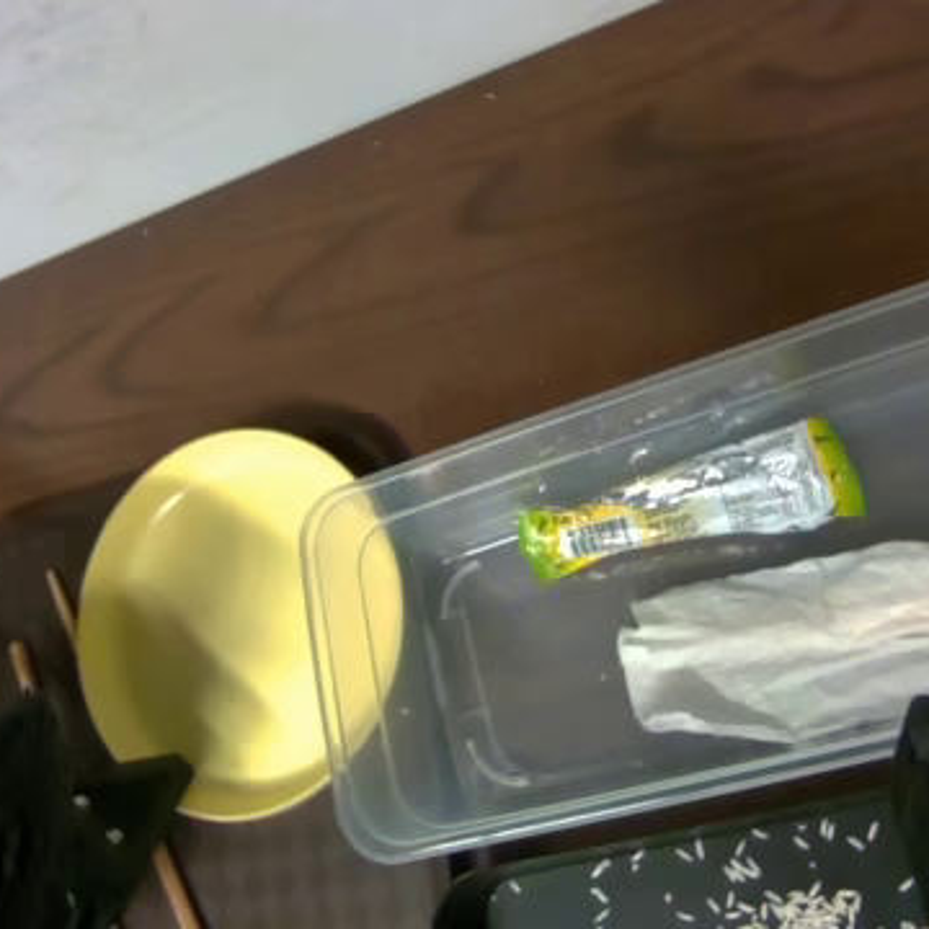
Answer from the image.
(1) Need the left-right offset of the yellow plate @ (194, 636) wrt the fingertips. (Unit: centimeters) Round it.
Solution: left 15
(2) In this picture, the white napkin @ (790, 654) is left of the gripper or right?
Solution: right
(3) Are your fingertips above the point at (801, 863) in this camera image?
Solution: yes
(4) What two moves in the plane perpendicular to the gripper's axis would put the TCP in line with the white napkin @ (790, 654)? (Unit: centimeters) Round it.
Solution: right 12, then down 13
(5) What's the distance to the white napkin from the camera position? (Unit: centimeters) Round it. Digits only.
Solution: 32
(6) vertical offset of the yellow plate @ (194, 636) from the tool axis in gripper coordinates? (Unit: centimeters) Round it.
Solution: down 20
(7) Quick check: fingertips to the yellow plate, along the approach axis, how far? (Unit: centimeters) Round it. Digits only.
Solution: 29
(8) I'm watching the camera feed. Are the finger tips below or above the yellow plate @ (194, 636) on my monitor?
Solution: below
